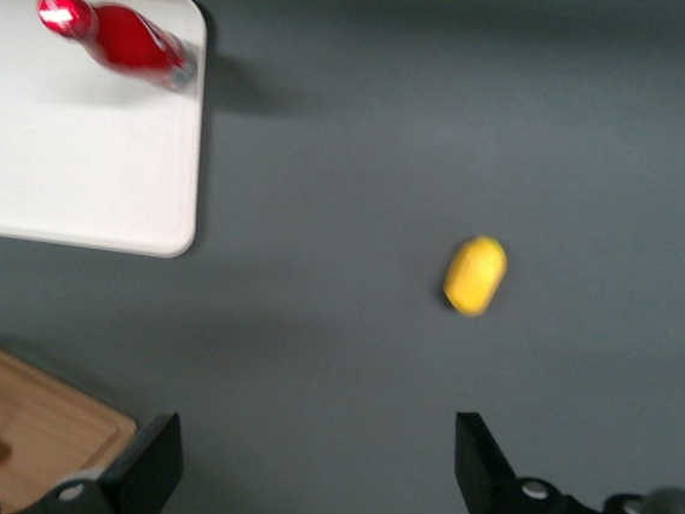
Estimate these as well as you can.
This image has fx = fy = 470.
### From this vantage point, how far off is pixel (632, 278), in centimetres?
52.2 centimetres.

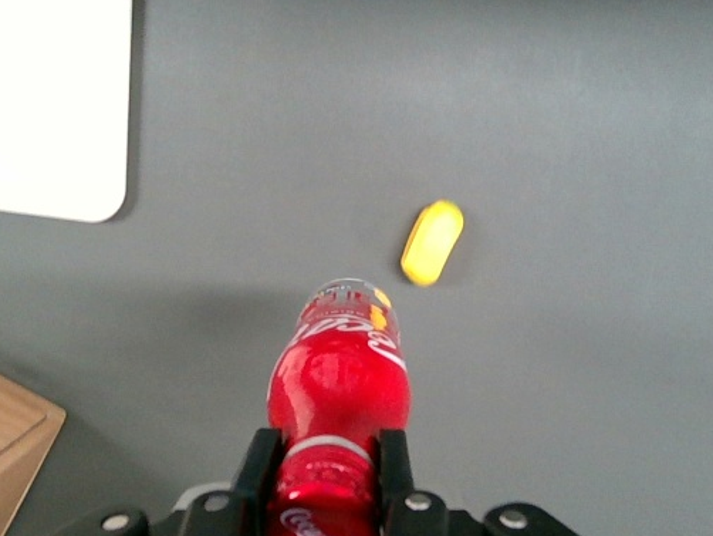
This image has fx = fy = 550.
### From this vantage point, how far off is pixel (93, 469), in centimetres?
62.2 centimetres.

